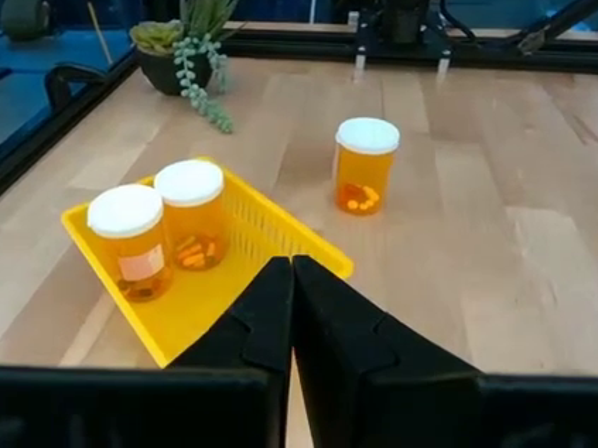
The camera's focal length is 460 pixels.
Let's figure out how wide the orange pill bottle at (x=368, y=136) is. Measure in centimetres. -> Probably around 4.0 cm.
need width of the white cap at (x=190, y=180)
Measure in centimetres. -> Looks like 4.4 cm.
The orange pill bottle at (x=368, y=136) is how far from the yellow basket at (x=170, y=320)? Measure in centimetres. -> Approximately 19.4 cm.
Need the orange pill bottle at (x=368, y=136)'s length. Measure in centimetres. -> Estimated 7.6 cm.
